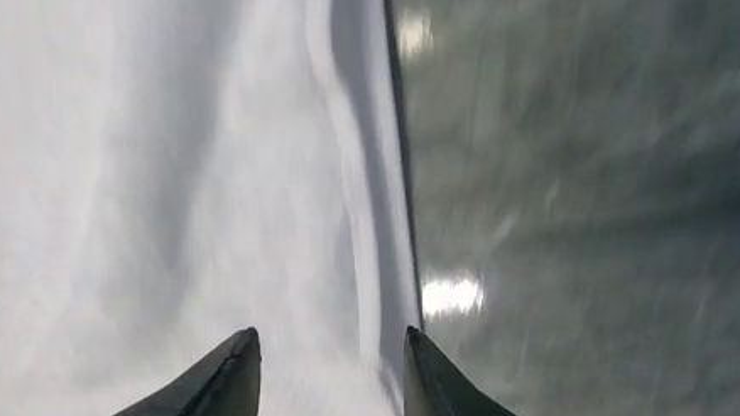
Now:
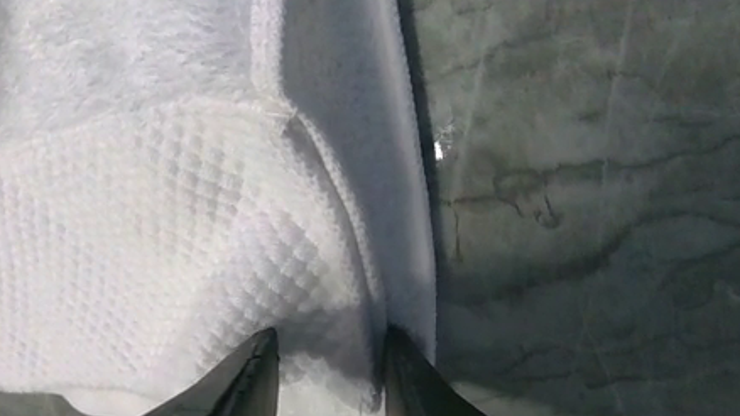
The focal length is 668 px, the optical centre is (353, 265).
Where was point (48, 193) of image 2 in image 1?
hidden
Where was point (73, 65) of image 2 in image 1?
[217, 332]
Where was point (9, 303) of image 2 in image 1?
out of view
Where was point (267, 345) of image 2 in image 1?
on the gripper
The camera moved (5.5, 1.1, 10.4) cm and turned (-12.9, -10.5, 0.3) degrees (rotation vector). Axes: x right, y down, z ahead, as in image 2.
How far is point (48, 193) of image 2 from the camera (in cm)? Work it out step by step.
Same point in image 1: hidden, so can't triangulate
Depth ≈ 16.5 cm
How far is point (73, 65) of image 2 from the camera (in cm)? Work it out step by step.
Same point in image 1: (217, 332)
Lens distortion: small
Corrected for the turn = (217, 332) rotated by (12.9, 10.5, -0.3) degrees = (342, 181)
Shift in x = 342 - 73 = 269 px
Pixels from centre = 342 - 353 = -11 px
Depth = (focal length · move right - pixels from centre · move ahead) / shift = (668 · 5.5 - (-11) · 10.4) / 269 = (3674 - (-114.4)) / 269 = 3788.4 / 269 = 14.1 cm
